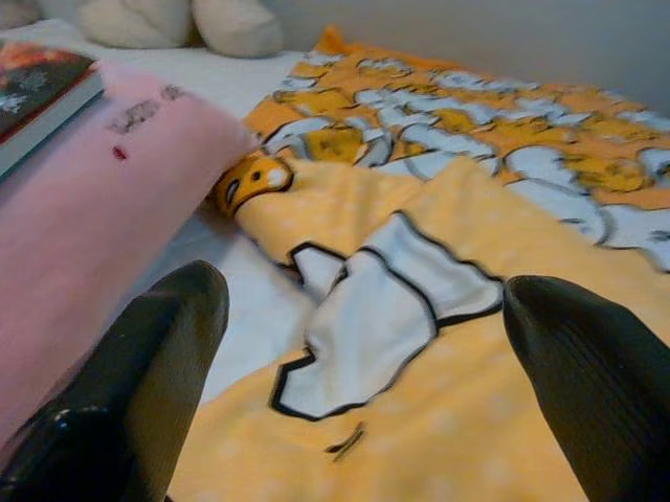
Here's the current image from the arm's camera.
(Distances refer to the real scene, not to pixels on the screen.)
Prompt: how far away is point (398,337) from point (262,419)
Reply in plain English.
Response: The real-world distance between point (262,419) and point (398,337) is approximately 3.3 in.

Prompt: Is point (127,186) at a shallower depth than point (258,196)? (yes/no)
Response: yes

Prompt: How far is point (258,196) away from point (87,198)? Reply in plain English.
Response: Point (87,198) lies at a distance from point (258,196) of about 6.4 in.

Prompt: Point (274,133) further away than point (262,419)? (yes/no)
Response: yes

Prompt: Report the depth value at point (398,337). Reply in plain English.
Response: The estimated depth of point (398,337) from the camera is 9.3 in.

